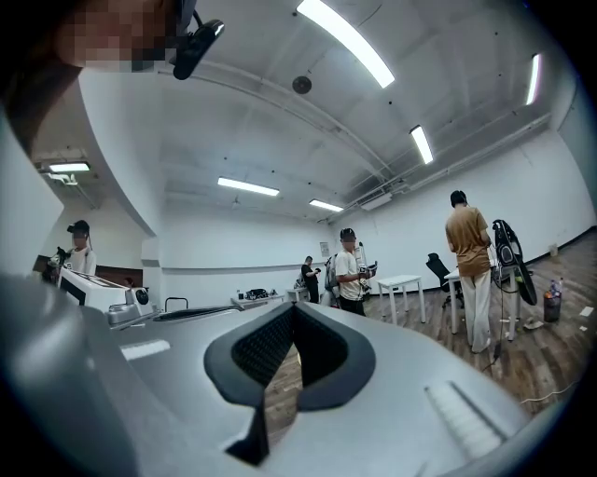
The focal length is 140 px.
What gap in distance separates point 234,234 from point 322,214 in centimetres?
293.3

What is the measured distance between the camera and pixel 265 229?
378.0cm

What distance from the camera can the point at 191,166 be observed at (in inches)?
85.98

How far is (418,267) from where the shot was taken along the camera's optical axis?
2.812 meters

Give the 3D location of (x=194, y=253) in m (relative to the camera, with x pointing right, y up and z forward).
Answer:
(-2.213, -0.446, 2.651)

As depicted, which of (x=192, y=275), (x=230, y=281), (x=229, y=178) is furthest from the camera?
(x=230, y=281)

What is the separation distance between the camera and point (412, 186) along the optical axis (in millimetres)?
2720

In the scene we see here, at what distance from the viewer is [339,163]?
2.848 meters

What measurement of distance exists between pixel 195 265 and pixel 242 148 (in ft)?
8.374

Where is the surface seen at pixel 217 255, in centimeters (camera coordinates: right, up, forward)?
(-178.3, -50.8, 293.1)

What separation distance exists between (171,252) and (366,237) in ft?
16.848

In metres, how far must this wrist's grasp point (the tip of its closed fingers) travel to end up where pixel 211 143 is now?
2.775

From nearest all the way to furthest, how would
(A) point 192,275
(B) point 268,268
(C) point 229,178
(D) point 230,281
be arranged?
(C) point 229,178 → (A) point 192,275 → (D) point 230,281 → (B) point 268,268

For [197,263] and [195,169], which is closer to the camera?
[195,169]

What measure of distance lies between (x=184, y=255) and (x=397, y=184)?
5.179m

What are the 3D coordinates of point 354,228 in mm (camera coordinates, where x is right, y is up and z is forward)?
(1926, 158, 4508)

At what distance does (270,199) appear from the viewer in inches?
144.54

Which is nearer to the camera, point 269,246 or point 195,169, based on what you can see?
point 195,169

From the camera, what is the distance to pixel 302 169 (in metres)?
2.883

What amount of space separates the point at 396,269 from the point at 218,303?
4.486 meters

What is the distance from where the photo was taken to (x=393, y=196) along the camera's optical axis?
11.316 feet

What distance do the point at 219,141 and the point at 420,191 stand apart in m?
4.535

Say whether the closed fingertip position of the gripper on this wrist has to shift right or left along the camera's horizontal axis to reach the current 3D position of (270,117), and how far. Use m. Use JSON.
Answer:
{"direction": "left", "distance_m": 0.390}

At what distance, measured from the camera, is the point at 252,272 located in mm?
3299

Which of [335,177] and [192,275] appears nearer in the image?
[192,275]

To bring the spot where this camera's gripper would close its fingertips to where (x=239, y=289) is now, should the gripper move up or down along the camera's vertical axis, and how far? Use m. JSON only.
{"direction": "down", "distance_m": 1.248}

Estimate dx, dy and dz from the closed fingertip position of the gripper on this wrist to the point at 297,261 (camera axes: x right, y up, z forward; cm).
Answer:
(2.5, -76.8, 397.0)
